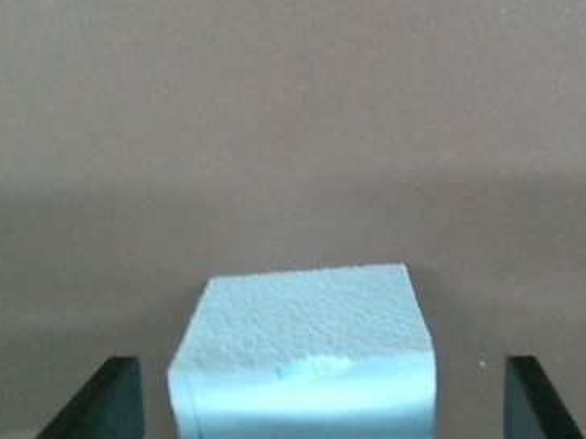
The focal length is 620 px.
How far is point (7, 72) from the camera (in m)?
0.169
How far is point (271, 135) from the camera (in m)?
0.178
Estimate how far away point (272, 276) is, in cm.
18.4
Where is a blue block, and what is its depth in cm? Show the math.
Position in the image: (303, 372)
Edge pixels: (174, 412), (434, 402)
Size in pixels = √((434 - 174)² + (412 - 402)²) = 260 px
Physical size ≈ 5.5 cm
Depth = focal length · physical size / size in pixels = 620 · 5.5 / 260 = 13.1 cm
